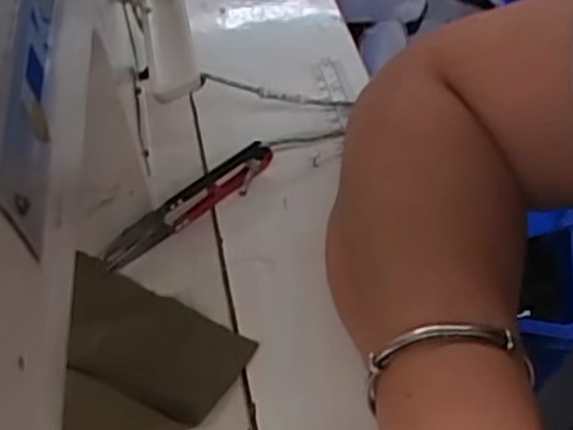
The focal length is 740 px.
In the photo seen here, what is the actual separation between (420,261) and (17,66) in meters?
0.226

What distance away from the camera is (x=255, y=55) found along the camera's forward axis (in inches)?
24.19

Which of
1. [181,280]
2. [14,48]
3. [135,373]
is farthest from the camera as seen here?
[181,280]

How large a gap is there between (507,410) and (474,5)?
29.90 inches

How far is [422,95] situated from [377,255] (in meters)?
0.077

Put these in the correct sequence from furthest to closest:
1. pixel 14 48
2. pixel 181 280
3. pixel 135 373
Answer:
pixel 181 280 → pixel 135 373 → pixel 14 48

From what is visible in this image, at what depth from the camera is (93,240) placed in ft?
1.171

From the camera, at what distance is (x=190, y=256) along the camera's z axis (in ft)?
1.209

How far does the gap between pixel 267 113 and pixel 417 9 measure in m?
0.478

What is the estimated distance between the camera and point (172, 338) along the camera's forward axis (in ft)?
1.131

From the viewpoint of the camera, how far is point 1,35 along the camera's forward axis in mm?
162

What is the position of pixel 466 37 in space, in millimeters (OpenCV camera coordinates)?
(82, -81, 334)

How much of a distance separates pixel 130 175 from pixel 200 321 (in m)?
0.076

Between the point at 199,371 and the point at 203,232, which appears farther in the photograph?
the point at 203,232

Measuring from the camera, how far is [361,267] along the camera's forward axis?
35.0 centimetres

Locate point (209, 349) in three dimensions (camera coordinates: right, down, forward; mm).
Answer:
(-36, 62, 341)

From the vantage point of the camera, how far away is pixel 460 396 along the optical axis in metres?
0.256

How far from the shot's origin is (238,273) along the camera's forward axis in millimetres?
365

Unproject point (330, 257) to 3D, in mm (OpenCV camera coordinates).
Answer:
(21, 20, 350)

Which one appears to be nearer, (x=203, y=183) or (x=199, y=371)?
(x=199, y=371)

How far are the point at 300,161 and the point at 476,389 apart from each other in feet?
0.624

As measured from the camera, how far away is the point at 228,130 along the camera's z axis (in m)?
0.457
